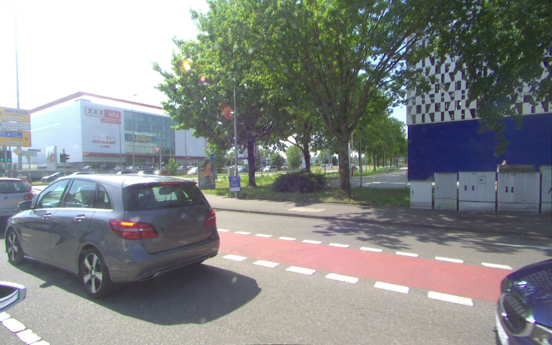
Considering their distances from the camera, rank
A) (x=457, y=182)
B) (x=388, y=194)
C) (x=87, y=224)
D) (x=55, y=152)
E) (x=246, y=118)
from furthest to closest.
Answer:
(x=55, y=152) → (x=246, y=118) → (x=388, y=194) → (x=457, y=182) → (x=87, y=224)

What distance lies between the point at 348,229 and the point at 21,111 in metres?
26.5

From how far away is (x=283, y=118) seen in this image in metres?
19.4

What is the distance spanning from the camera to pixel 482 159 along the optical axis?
22270mm

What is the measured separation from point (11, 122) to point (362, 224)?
26.6 meters

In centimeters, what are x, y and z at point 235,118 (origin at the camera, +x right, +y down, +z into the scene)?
(-257, -357, 1775)

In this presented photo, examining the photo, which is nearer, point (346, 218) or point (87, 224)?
point (87, 224)

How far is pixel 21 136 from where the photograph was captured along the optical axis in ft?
71.7

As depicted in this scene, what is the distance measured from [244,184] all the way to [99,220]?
82.5 ft

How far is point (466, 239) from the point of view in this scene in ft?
23.5

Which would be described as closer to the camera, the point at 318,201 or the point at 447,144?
the point at 318,201

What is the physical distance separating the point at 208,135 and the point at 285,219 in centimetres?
1653

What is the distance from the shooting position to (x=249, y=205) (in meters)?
13.9

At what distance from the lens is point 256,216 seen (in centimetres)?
1117

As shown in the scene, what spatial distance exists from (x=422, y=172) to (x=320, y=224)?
19023 millimetres

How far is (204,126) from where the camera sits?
2286cm

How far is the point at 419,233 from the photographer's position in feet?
26.1

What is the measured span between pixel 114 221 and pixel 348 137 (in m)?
12.1

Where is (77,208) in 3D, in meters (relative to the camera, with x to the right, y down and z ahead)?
(-2.82, 0.42, 4.01)

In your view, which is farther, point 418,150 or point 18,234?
point 418,150

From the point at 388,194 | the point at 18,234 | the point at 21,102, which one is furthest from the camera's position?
the point at 21,102

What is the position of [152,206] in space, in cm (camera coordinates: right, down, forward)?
(-170, 38, 385)

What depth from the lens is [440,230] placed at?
8.42 metres
